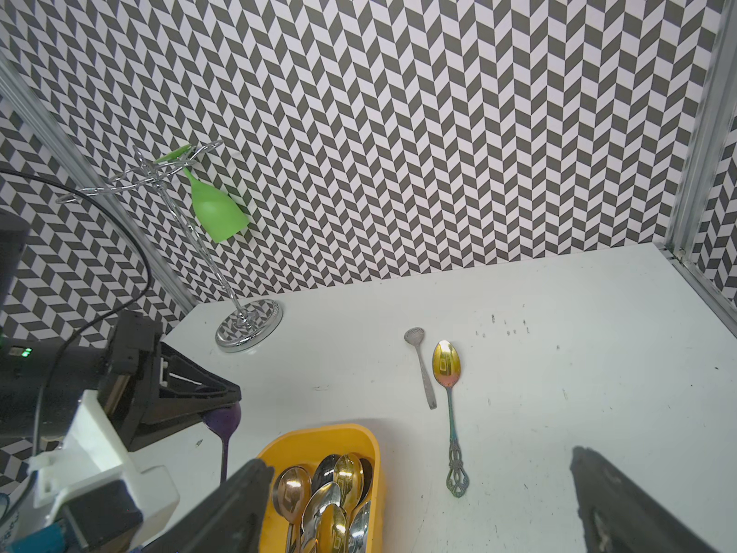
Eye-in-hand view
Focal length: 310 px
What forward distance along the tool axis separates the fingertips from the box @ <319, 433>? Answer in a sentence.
Along the gripper's pointing direction, the box @ <319, 433> lies ahead of the fingertips by 7.9 inches.

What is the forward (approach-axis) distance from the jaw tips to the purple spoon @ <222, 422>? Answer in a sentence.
Along the gripper's pointing direction, the purple spoon @ <222, 422> lies ahead of the fingertips by 5.9 inches.

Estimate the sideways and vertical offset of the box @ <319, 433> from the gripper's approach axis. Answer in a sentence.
The alignment correction needed for the box @ <319, 433> in the gripper's own frame is 4.1 inches to the left and 8.9 inches down.

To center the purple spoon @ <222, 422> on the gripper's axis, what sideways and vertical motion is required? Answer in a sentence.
Aligning the claw with the purple spoon @ <222, 422> in gripper coordinates takes 7.0 inches to the left and 6.0 inches down.

